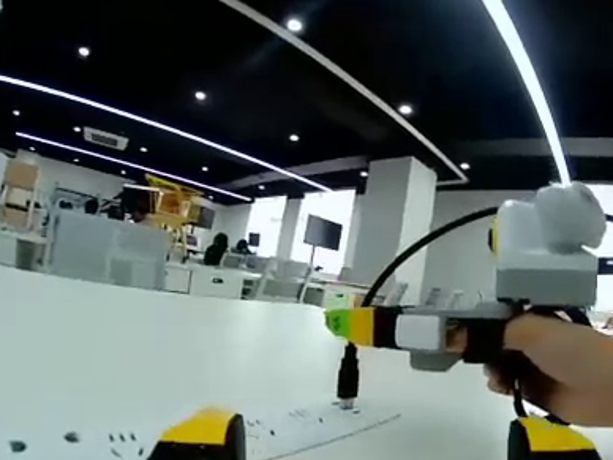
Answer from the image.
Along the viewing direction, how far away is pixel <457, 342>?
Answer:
Roughly 0.17 metres
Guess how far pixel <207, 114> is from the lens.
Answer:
Roughly 4.59 metres
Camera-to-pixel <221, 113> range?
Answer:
Roughly 4.51 metres
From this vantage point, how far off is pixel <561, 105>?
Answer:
Roughly 2.40 metres
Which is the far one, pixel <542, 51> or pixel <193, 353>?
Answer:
Pixel <542, 51>
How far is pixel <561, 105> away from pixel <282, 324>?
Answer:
Roughly 3.41 metres
